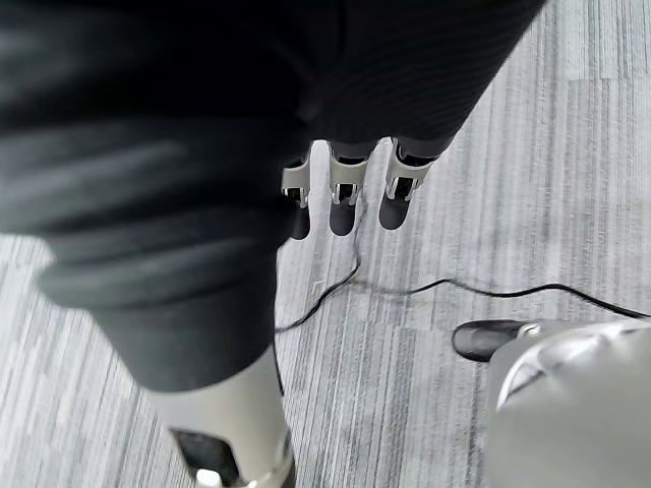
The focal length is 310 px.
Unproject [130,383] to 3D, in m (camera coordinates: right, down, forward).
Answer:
(-0.441, 0.302, 0.729)

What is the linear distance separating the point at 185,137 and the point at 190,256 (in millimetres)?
17

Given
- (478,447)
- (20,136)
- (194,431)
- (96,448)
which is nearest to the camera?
(20,136)

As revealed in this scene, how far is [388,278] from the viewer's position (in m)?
0.571

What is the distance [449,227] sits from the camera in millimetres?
551

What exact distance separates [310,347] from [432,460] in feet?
0.901

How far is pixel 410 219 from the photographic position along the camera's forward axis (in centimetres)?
57.3

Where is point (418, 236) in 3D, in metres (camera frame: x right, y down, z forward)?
(0.186, -0.037, 0.564)

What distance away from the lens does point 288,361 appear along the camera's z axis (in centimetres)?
60.8

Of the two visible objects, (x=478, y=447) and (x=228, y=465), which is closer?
(x=228, y=465)

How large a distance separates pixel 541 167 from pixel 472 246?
173mm

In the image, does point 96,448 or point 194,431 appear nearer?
point 194,431

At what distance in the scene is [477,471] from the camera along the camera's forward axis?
487mm

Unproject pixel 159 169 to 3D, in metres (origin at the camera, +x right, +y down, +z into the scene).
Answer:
(-0.021, -0.011, 0.040)

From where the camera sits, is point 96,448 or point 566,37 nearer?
point 566,37

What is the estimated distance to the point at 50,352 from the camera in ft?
2.774

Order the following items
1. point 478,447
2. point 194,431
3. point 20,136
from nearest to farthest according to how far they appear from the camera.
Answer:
point 20,136
point 194,431
point 478,447

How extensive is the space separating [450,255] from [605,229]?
0.761ft

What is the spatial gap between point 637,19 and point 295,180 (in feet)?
2.520

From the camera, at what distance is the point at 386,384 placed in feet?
1.794

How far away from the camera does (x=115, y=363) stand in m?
0.754

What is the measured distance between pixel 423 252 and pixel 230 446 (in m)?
0.541

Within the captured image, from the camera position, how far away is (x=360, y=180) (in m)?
0.157
